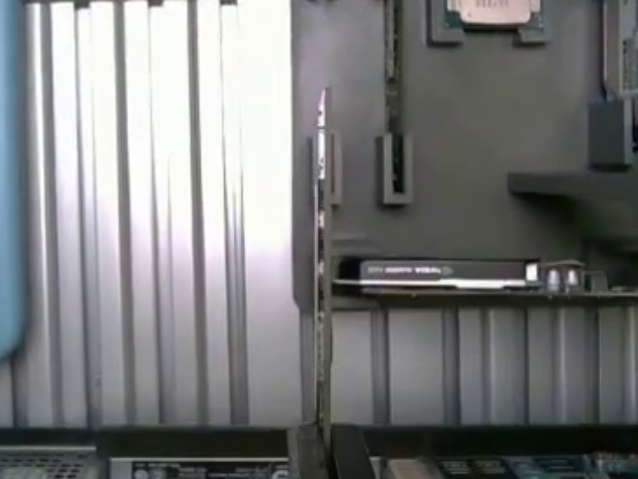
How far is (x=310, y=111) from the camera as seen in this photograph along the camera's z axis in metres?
0.367

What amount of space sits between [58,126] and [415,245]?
0.670 ft

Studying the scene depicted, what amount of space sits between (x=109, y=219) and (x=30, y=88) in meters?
0.083

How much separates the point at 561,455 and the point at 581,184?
6.35 inches

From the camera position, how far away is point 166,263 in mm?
374

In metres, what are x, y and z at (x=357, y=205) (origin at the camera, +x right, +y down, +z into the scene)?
(0.020, -0.019, 0.374)

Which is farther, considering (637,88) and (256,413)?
(256,413)

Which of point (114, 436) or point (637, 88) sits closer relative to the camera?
point (637, 88)

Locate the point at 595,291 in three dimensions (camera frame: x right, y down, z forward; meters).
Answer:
(0.118, 0.022, 0.305)

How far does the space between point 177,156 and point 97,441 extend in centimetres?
15.8

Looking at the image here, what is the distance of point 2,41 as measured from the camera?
1.060 feet

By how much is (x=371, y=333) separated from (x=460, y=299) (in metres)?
0.053

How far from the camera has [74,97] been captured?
0.361 meters

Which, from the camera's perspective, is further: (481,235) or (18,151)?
(481,235)

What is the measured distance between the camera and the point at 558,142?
38.3 cm

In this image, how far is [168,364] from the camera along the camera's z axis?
0.377 metres

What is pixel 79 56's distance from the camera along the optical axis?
14.19 inches

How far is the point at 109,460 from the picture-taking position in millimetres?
365

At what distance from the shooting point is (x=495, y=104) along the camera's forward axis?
37.7 centimetres

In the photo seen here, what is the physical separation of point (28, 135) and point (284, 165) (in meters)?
0.140

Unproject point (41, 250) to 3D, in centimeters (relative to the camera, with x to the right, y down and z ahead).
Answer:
(-15.1, 0.6, 36.6)
